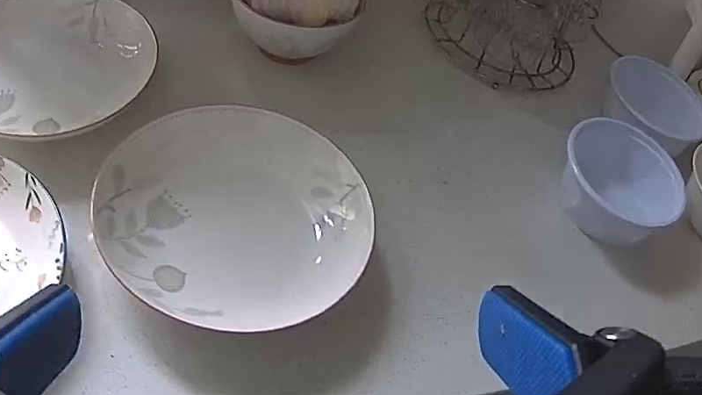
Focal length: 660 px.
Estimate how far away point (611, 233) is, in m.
0.481
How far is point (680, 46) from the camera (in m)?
0.602
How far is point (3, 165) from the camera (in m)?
0.432
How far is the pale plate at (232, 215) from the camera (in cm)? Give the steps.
True size ≈ 18.6 cm
Opposite edges: (89, 208), (375, 228)
Size in the image = √((375 - 89)² + (228 - 208)²) = 287 px
Distance = focal length × true size / size in the image = 660 × 18.6 / 287 = 42.8 cm
